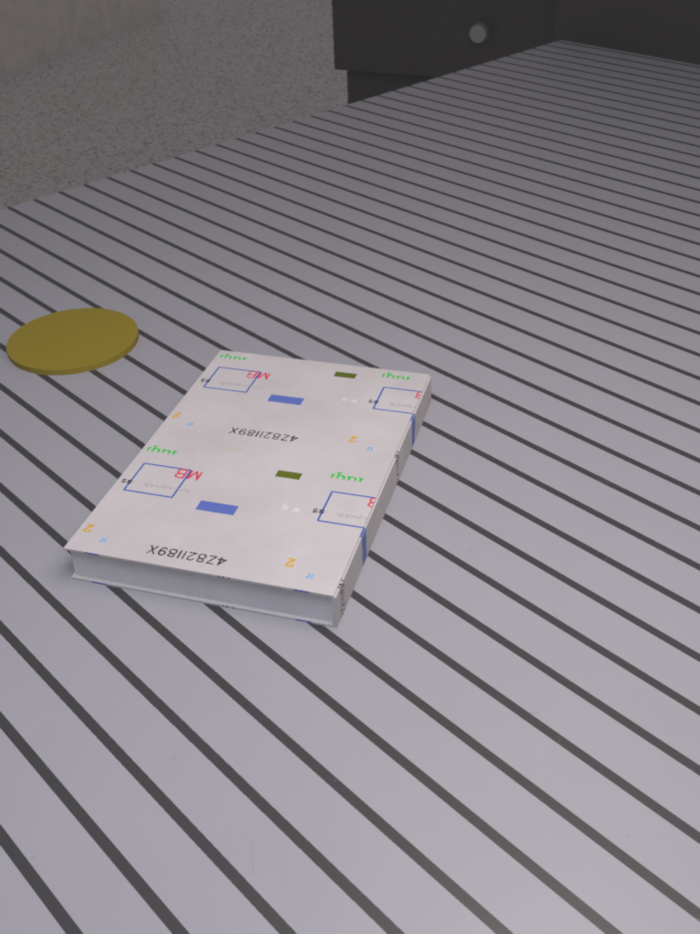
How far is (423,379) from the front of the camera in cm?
57.0

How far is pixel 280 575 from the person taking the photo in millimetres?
437

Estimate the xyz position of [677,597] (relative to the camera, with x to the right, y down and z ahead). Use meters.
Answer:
(0.147, 0.059, 0.445)

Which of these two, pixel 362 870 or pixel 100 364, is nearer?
pixel 362 870

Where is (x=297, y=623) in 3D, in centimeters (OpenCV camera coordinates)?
(-2.3, 6.9, 44.0)

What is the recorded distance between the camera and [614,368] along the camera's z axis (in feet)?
2.002

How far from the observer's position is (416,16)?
146.1 centimetres

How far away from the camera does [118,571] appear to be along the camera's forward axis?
45.9 cm

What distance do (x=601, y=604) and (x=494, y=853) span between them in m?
0.137

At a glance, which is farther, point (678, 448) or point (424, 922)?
point (678, 448)

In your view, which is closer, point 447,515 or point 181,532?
point 181,532

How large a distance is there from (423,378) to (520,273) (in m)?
0.197

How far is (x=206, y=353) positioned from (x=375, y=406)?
148mm

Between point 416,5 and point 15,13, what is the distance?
10.497 ft

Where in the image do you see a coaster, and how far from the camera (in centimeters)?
(72, 341), 65.3 centimeters

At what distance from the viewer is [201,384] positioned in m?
0.574

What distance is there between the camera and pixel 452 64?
1.477 metres

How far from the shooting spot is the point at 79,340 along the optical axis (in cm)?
65.4
